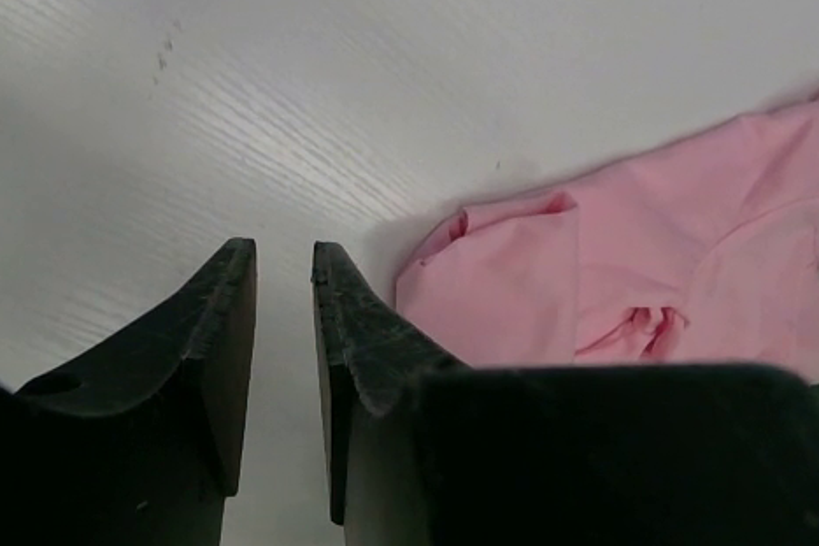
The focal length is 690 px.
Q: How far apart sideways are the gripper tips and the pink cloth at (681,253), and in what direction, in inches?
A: 9.2 inches right
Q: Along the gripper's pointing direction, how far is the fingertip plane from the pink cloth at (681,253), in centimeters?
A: 14.3 centimeters
